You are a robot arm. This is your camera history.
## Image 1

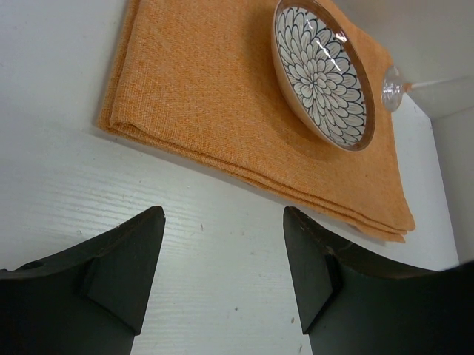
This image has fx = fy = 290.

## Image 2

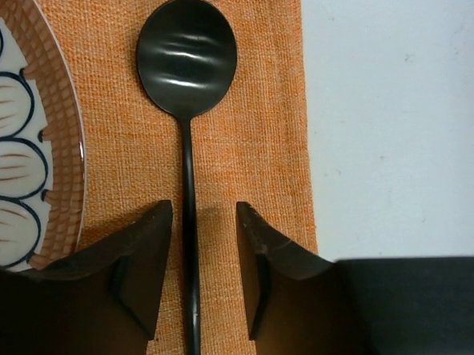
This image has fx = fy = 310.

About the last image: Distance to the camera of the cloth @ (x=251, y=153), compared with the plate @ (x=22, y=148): farther.
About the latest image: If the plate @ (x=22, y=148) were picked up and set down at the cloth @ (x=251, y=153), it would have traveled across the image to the right.
